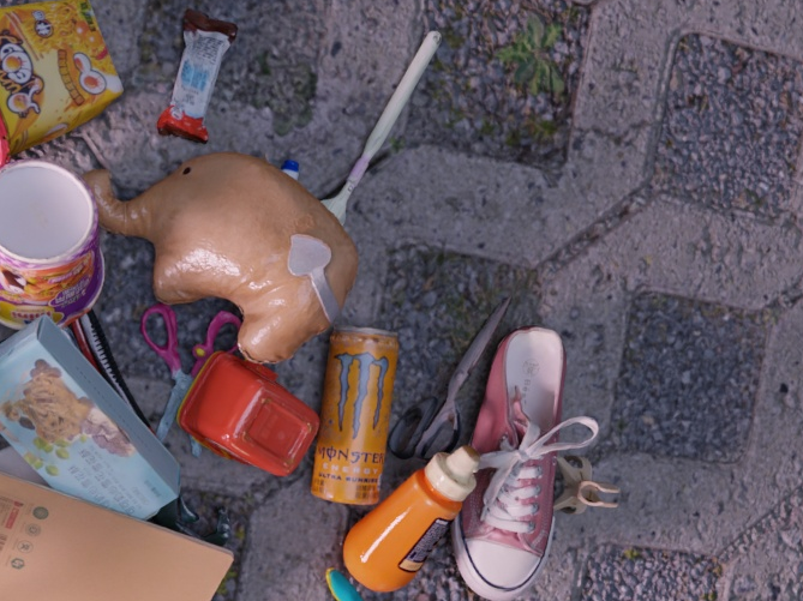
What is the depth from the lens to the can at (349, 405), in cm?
91.9
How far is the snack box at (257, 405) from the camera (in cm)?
87.7
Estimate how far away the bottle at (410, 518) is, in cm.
90.6
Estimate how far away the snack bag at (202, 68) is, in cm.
88.1
